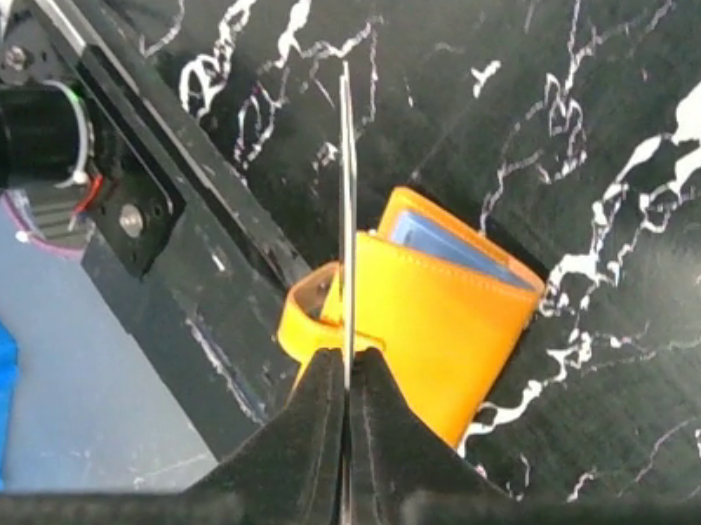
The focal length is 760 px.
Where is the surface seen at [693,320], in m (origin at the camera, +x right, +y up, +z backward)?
(0.119, -0.020, -0.261)

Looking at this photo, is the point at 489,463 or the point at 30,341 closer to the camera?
the point at 489,463

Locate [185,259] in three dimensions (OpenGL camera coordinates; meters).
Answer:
(-0.096, 0.002, -0.441)

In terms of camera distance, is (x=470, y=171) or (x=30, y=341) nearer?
(x=470, y=171)

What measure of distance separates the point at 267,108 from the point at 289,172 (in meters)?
0.03

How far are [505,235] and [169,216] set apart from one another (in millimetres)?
212

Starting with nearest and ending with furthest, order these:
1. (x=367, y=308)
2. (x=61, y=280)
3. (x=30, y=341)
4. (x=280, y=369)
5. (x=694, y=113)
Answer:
(x=694, y=113), (x=367, y=308), (x=280, y=369), (x=61, y=280), (x=30, y=341)

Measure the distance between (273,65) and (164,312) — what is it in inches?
6.94

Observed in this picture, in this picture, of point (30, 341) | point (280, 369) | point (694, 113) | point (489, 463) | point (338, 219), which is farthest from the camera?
point (30, 341)

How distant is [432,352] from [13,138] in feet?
0.89

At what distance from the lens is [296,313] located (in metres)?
0.31

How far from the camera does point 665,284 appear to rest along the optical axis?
0.26 m

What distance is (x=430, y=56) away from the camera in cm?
30.7

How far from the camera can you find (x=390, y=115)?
1.068ft

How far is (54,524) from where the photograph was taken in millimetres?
33

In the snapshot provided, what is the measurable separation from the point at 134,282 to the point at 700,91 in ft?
1.14

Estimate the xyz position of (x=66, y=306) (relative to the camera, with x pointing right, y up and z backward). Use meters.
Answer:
(-0.203, -0.032, -0.540)

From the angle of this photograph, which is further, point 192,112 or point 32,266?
point 32,266

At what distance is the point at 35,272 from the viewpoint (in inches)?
22.02

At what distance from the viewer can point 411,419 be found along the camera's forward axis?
0.336 feet

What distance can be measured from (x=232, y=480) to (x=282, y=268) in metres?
0.31

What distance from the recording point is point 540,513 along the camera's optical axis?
0.03 meters

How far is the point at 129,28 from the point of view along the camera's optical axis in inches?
16.89
